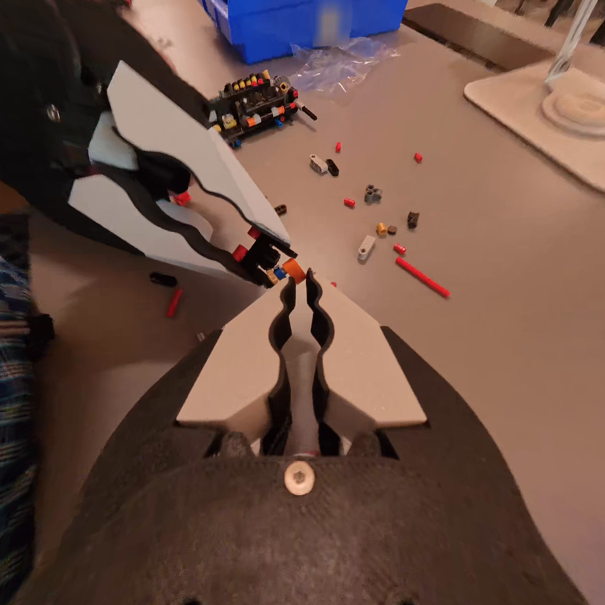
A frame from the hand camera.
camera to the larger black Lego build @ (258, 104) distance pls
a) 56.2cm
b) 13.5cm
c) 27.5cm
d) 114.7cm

c)

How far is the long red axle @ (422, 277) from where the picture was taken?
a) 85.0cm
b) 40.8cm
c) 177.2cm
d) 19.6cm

d)

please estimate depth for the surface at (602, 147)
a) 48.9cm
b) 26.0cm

b)

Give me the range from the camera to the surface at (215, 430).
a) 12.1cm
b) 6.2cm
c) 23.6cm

b)

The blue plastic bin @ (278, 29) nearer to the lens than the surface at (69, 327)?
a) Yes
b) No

b)

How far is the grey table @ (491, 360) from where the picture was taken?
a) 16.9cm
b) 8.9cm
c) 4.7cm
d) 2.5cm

a)

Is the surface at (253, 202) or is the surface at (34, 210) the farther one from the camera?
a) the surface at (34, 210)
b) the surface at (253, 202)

a)

